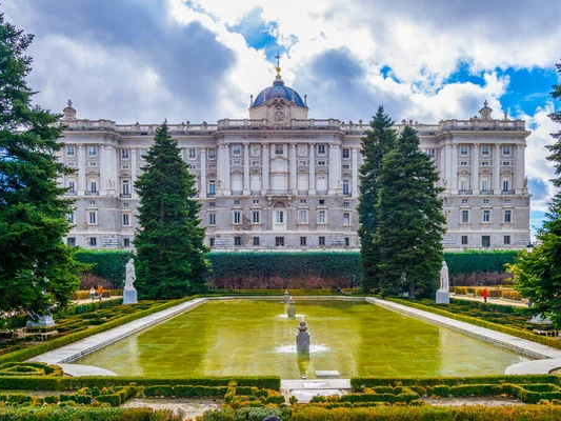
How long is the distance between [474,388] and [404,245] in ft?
73.1

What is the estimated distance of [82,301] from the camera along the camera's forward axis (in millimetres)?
34282

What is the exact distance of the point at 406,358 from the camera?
13486 millimetres

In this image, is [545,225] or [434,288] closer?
[545,225]

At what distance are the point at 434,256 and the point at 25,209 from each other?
23.7m

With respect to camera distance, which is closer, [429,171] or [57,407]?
[57,407]

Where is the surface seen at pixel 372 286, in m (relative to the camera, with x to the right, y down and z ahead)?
(6.58, 5.48, 35.91)

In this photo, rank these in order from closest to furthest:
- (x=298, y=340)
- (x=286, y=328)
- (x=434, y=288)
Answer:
(x=298, y=340), (x=286, y=328), (x=434, y=288)

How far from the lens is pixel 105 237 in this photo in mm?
64752

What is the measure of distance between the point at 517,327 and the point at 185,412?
1320 cm

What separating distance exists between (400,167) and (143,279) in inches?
700

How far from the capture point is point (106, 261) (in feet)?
137

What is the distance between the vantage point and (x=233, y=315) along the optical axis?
24222 millimetres

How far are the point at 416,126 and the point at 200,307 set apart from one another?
50808 mm

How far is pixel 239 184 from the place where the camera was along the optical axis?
6639 cm

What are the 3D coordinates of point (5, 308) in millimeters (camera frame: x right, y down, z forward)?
(-7952, 2848, 14619)

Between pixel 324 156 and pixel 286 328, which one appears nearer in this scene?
pixel 286 328

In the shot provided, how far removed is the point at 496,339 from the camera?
15938 mm

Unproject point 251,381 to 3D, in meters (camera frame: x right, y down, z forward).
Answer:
(-0.59, 3.42, 10.03)

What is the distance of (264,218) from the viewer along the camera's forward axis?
64722 mm

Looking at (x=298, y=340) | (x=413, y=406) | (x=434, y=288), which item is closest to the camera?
(x=413, y=406)

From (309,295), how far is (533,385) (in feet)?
88.8

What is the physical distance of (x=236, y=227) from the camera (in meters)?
64.1
